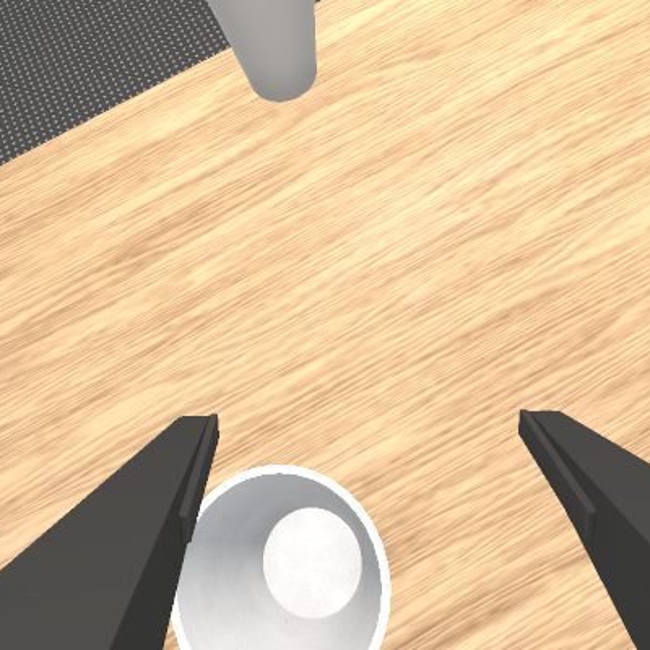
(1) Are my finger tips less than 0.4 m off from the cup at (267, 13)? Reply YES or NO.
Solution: YES.
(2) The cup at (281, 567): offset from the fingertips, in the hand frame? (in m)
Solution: Left: 0.025 m, down: 0.160 m, forward: 0.136 m.
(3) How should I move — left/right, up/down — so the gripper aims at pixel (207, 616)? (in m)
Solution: Left: 0.050 m, down: 0.126 m.
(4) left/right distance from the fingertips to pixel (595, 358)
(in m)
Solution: Right: 0.138 m.
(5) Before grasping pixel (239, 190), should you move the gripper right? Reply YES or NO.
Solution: NO.
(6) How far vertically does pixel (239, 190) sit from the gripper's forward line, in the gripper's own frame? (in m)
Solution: Up: 0.006 m.
